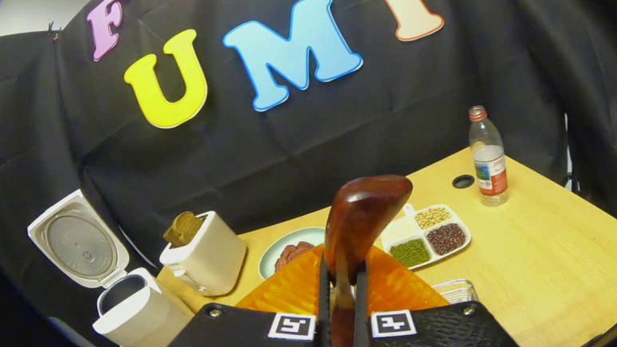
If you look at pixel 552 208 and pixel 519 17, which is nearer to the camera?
pixel 552 208

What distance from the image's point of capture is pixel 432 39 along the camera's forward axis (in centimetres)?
63.0

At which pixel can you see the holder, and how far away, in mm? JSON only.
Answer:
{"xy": [455, 290], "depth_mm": 320}

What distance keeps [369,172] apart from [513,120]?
0.54m

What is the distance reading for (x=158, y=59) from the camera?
70.9cm

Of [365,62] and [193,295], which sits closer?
[193,295]

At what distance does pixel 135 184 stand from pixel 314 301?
1.09 metres

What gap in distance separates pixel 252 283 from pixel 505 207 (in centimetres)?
60.3

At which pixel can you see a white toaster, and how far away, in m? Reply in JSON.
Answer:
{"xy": [209, 259], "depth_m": 0.556}

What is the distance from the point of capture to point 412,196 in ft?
1.99

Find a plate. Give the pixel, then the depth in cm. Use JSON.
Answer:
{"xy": [270, 259], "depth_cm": 61.9}

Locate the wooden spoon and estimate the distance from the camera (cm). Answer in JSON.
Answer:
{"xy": [364, 216], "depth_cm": 8.9}

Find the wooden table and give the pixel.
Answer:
(569,275)

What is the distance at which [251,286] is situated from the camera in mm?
569

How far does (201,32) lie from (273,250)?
78.9 cm

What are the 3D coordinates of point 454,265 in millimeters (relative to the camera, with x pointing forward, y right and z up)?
(369, 241, -194)

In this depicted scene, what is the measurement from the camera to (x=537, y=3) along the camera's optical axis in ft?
1.07

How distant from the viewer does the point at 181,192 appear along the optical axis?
91.2 cm

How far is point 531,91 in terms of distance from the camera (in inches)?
21.06

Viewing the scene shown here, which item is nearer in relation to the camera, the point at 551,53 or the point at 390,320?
the point at 390,320

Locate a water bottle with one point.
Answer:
(487,157)

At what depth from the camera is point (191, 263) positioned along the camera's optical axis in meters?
0.51

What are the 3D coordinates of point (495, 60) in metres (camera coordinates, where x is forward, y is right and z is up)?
(0.578, 0.591, 0.387)
